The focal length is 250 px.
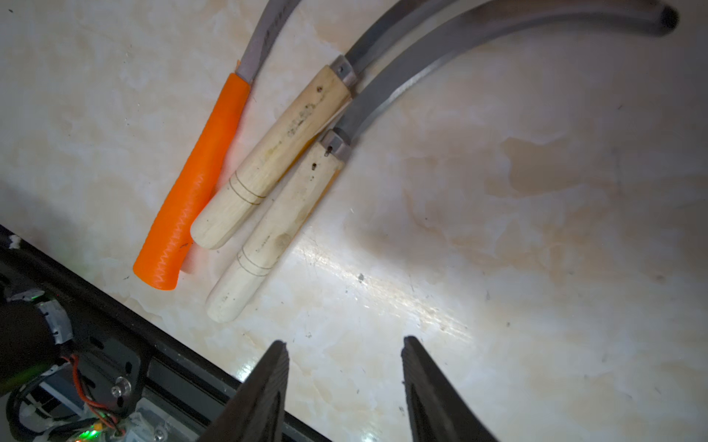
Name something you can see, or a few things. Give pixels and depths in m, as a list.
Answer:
- marbled table [517,229]: 0.142 m
- orange-handled sickle [195,183]: 0.165 m

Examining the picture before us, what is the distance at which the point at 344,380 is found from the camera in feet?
0.583

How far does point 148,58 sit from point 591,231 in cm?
30.4

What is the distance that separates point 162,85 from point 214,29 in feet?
0.183

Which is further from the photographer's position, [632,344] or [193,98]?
[193,98]

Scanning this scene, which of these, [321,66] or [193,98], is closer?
[321,66]

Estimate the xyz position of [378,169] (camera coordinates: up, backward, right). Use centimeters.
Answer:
(2.6, -15.5, 2.1)

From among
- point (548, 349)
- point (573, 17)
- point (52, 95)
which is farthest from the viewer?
point (52, 95)

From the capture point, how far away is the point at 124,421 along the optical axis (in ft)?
0.708

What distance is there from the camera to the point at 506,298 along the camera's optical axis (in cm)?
14.8

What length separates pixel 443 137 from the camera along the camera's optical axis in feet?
0.474

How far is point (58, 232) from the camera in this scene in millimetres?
221

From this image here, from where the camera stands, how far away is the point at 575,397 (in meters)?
0.147

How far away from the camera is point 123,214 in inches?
7.98

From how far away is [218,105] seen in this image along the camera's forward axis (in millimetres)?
159

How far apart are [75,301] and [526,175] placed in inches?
14.09

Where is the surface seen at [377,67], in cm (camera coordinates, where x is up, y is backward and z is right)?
(8.1, -14.8, 1.9)

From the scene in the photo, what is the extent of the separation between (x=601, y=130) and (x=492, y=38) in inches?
2.84
